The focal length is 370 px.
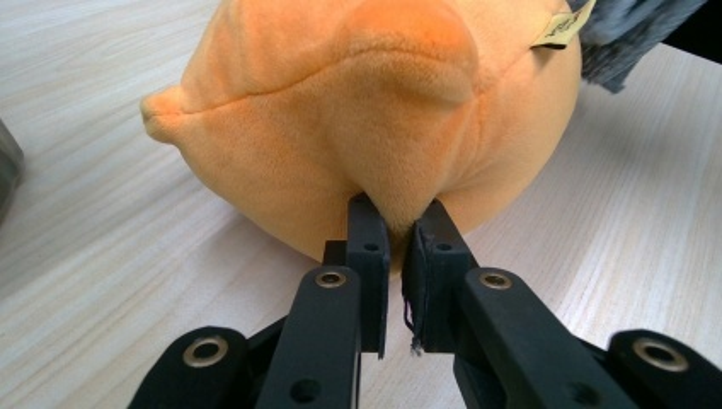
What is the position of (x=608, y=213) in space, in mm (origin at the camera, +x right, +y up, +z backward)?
(124, -5, -184)

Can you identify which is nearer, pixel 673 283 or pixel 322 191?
pixel 322 191

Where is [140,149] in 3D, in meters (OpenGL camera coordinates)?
(-0.110, 0.028, -0.183)

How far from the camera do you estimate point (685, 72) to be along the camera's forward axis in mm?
279

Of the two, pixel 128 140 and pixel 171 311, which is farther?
pixel 128 140

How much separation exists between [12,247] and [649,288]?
0.264 meters

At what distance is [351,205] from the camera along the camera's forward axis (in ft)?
0.319

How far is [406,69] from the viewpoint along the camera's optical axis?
0.267 feet

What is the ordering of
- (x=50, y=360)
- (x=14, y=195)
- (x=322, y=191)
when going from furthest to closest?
(x=14, y=195) > (x=50, y=360) > (x=322, y=191)

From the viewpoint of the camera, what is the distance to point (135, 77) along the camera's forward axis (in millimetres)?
218

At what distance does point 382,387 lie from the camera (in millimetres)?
126

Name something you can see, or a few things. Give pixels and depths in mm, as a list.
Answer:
- small yellow tag (555,28): 96 mm

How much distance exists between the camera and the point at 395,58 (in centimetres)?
8.0

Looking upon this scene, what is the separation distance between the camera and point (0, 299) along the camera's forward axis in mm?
132

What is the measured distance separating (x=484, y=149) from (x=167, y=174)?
5.77 inches

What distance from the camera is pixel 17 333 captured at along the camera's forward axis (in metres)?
0.126

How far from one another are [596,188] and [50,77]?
31.1cm

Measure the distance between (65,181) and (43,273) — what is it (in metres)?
0.048
